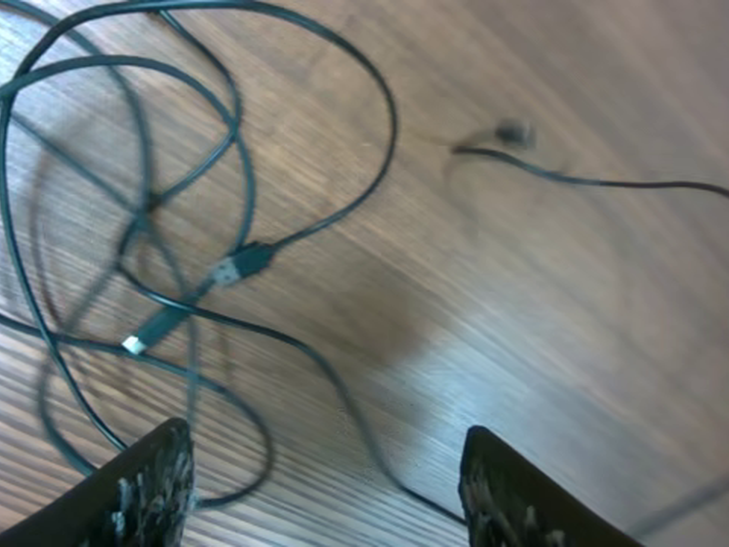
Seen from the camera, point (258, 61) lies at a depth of 25 centimeters.
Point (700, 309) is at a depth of 41 centimeters.
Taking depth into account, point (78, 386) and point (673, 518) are 47 centimeters apart.
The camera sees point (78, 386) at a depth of 24 centimeters.
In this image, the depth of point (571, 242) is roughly 35 centimeters.
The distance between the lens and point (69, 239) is 23 centimeters.
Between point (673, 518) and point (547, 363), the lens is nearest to point (547, 363).
